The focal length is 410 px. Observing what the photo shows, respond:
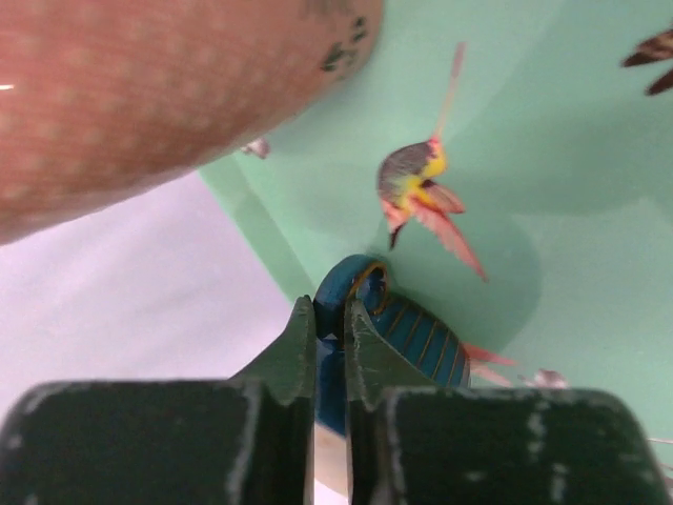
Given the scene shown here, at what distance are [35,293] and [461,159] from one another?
0.19m

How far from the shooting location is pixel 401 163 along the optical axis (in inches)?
4.86

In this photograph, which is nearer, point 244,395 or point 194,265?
point 244,395

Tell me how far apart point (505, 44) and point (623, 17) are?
0.065 feet

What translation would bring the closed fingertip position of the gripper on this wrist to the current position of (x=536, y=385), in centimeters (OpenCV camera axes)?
(7.9, 3.3, 1.1)

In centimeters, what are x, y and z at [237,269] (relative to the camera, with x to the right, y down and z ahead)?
(-6.2, 0.9, 24.8)

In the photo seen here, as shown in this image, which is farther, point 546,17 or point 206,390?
point 546,17

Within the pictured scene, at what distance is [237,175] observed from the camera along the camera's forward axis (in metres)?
0.20

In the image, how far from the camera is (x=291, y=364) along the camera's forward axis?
87 millimetres

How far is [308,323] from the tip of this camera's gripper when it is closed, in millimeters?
37

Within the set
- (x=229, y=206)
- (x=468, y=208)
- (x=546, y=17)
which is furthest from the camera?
(x=229, y=206)

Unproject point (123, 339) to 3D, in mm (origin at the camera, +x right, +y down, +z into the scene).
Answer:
(-113, 43, 212)

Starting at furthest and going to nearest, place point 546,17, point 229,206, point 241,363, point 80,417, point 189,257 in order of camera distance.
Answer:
point 241,363
point 189,257
point 229,206
point 546,17
point 80,417

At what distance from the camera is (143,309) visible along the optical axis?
0.705 ft

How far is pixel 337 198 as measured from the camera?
0.16 m

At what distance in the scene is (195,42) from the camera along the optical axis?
2.54 inches

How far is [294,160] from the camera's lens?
0.521 feet

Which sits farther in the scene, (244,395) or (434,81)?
(434,81)

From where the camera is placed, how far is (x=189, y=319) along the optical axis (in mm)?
234

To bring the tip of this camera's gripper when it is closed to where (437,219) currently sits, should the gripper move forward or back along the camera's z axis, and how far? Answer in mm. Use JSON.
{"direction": "back", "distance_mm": 19}

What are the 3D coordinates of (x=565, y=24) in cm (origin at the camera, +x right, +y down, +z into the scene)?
(4.0, -4.1, 7.3)

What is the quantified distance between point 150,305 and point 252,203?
0.255ft

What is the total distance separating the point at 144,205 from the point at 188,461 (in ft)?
0.65

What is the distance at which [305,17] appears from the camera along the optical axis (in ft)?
0.25

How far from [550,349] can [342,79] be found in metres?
0.11

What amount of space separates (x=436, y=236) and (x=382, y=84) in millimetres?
52

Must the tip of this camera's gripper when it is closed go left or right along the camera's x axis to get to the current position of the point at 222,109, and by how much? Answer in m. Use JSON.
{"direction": "left", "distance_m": 0.020}
